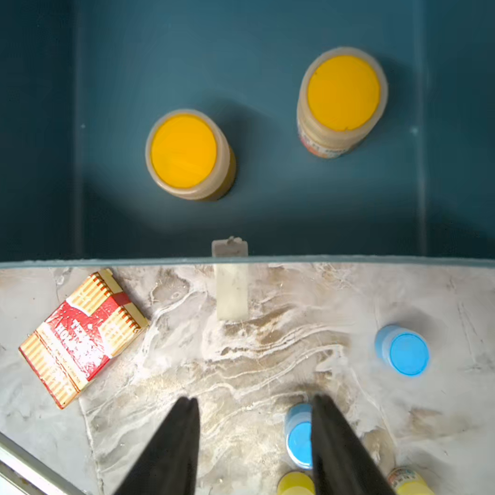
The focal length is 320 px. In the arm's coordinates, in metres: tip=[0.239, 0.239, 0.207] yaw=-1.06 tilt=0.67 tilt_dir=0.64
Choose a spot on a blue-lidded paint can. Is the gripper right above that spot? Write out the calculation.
Blue-lidded paint can: pixel (400, 346)
Spot straight below the gripper: (278, 337)
Gap right in the image ≈ 0.094 m
Gap up in the image ≈ -0.001 m
Image right, in the arm's axes = (cos(yaw), sin(yaw)) = (cos(-1.06), sin(-1.06)) = (0.489, -0.872)
Image up, in the arm's axes = (-sin(yaw), cos(yaw)) = (0.872, 0.489)
Move = gap right * image right + gap up * image up = 0.094 * (0.489, -0.872) + (-0.001) * (0.872, 0.489) = (0.045, -0.082) m
Goal = tip + move = (0.239, 0.239) + (0.045, -0.082) = (0.284, 0.157) m
Distance to move = sqrt(0.045^2 + (-0.082)^2) = 0.094 m
Lined up (within 0.02 m)? 0.094 >= 0.02, so no
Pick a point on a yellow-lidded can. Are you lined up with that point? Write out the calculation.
Yellow-lidded can: pixel (191, 162)
Spot straight below the gripper: (278, 337)
Gap right in the image ≈ -0.028 m
Gap up in the image ≈ 0.082 m
Image right, in the arm's axes = (cos(yaw), sin(yaw)) = (cos(-1.06), sin(-1.06)) = (0.489, -0.872)
Image up, in the arm's axes = (-sin(yaw), cos(yaw)) = (0.872, 0.489)
Move = gap right * image right + gap up * image up = -0.028 * (0.489, -0.872) + 0.082 * (0.872, 0.489) = (0.058, 0.065) m
Goal = tip + move = (0.239, 0.239) + (0.058, 0.065) = (0.297, 0.304) m
Distance to move = sqrt(0.058^2 + 0.065^2) = 0.087 m
Lined up (within 0.02 m)? 0.087 >= 0.02, so no
